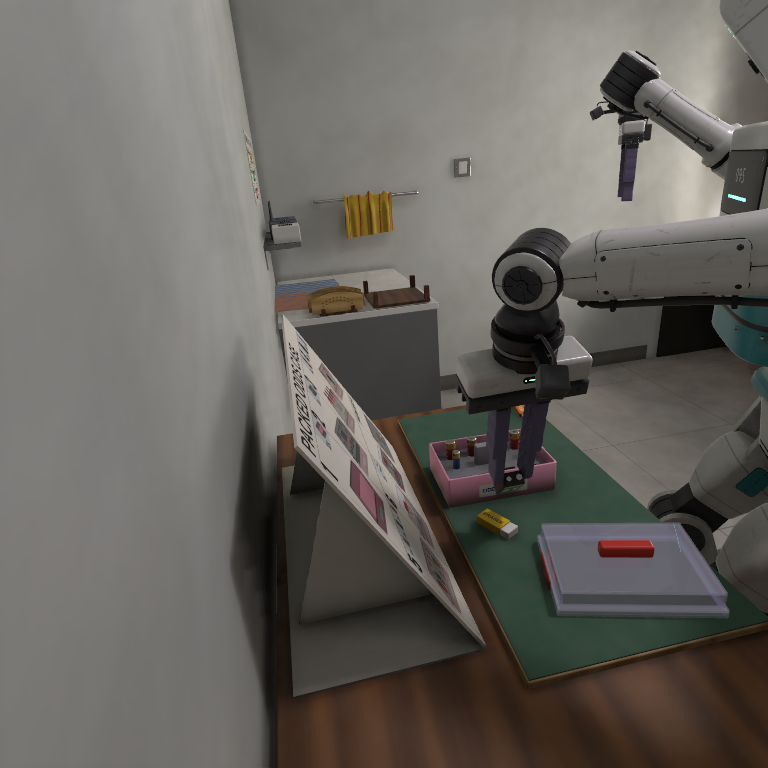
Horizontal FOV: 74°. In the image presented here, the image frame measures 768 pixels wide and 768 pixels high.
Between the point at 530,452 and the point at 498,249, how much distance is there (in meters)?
2.334

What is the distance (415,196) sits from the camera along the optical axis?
2.550 meters

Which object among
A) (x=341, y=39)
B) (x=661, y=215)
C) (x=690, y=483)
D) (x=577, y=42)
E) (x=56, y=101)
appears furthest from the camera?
(x=661, y=215)

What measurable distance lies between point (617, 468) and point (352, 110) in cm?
197.9

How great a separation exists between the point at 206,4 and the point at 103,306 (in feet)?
3.567

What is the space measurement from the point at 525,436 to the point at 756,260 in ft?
0.964

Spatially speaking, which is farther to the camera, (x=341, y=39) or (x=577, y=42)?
(x=577, y=42)

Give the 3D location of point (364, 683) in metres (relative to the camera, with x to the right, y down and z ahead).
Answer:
(-0.019, 0.287, 0.487)

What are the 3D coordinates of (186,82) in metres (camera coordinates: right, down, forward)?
(-0.226, -0.345, 0.581)

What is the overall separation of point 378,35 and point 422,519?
235.9 cm

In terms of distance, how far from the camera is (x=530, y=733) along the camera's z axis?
1.418 feet

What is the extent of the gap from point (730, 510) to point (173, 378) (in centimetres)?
116.5

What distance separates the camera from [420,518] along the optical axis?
2.155 feet

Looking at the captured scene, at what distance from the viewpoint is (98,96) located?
26.4 centimetres

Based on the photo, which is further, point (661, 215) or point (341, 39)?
point (661, 215)

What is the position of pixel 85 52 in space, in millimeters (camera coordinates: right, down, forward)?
(-150, -166, 255)

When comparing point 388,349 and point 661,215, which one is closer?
point 388,349

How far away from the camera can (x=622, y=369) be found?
119.70 inches

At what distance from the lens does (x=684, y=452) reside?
2.168m

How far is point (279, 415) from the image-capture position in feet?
4.347

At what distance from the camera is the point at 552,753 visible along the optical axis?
0.416m

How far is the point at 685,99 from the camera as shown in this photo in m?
0.934

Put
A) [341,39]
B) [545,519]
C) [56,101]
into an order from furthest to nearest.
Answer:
[341,39], [545,519], [56,101]
